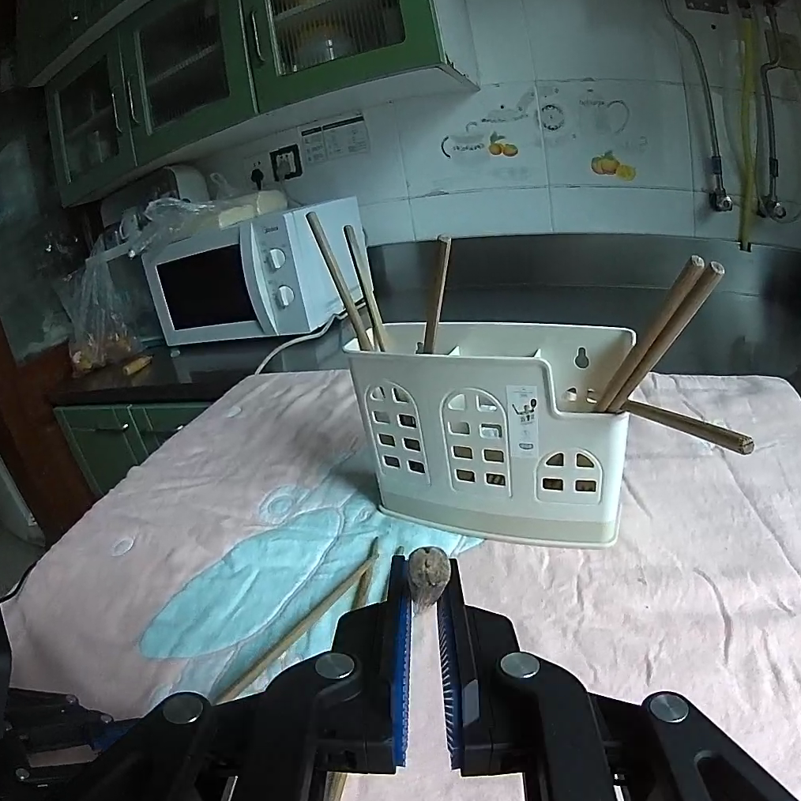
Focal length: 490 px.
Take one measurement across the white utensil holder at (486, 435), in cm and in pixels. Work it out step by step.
Physical size: about 15.6 cm
Edges: (475, 535), (490, 323)
Apparent size = sqrt((490 - 475)^2 + (535 - 323)^2) = 213 px
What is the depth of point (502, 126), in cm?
88.2
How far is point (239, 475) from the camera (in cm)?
48.3
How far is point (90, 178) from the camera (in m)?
0.884
